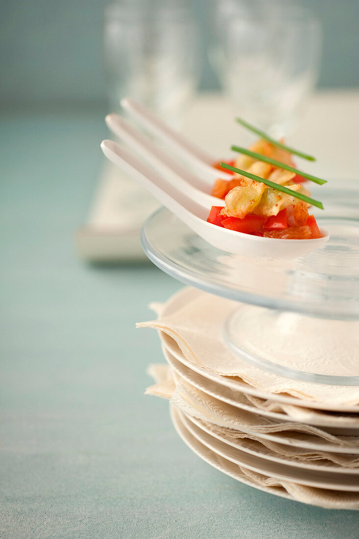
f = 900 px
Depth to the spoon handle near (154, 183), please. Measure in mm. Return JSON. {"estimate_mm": 475}
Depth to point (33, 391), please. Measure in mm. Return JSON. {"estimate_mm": 577}
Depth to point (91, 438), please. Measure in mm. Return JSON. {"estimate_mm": 528}
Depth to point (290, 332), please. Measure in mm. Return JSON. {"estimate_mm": 494}
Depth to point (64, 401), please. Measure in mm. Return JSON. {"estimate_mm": 567}
